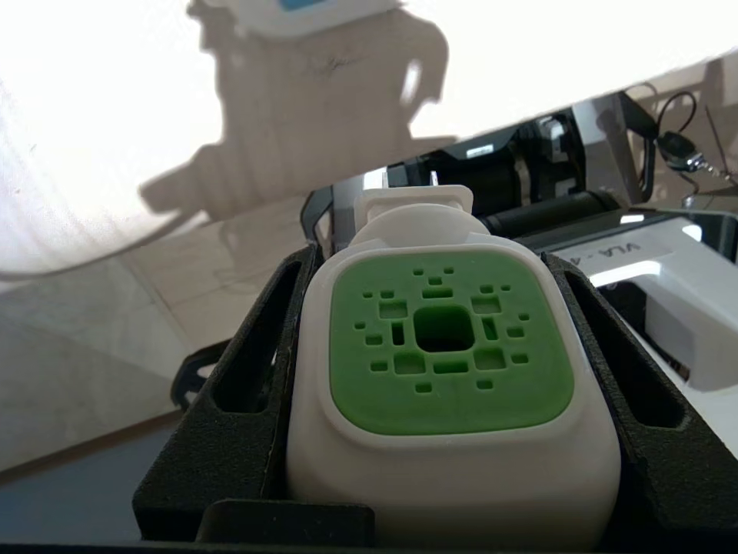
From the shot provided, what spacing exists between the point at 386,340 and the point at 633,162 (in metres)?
0.854

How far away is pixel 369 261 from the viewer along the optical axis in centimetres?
8.8

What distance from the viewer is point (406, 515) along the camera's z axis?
0.064 m

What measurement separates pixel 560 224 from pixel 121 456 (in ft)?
3.961

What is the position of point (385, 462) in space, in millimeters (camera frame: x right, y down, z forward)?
(2, 24, 65)

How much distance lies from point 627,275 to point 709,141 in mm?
874

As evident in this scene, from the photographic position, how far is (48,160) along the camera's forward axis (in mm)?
212

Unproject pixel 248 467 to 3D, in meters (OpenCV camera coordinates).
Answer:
(-0.016, 0.026, 0.068)

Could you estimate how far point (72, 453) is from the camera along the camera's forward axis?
1287mm

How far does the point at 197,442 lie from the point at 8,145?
198 mm

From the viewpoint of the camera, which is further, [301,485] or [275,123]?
[275,123]

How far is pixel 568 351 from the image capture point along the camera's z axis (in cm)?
7.4

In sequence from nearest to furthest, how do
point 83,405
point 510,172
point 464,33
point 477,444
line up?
1. point 477,444
2. point 464,33
3. point 510,172
4. point 83,405

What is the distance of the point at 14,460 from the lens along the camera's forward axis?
1.310 meters

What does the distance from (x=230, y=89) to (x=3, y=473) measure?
1.530 meters

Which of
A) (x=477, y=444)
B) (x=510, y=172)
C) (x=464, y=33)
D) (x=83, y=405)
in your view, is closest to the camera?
(x=477, y=444)

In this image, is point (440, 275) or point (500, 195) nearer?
point (440, 275)

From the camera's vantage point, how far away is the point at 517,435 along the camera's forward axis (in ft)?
0.215

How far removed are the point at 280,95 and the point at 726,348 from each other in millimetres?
315

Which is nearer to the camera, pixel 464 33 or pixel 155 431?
pixel 464 33

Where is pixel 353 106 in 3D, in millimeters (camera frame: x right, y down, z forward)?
(-6, -73, 216)

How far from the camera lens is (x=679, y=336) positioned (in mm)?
349

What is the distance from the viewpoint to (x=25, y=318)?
3.606 feet
